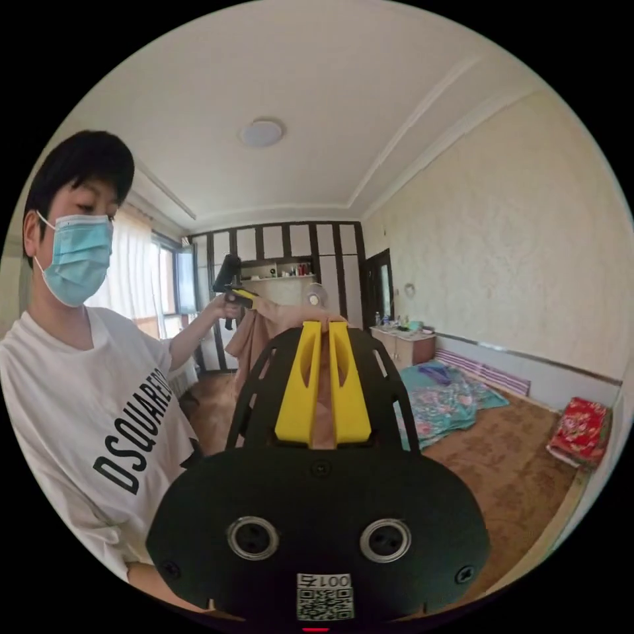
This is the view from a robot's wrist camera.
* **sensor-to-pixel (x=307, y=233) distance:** 465 cm
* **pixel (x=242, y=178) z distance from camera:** 262 cm
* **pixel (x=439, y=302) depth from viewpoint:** 237 cm
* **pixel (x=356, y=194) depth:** 346 cm
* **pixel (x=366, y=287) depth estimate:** 477 cm
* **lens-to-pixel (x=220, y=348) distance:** 437 cm
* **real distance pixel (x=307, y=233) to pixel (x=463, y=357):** 439 cm
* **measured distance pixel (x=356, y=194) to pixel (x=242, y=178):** 230 cm
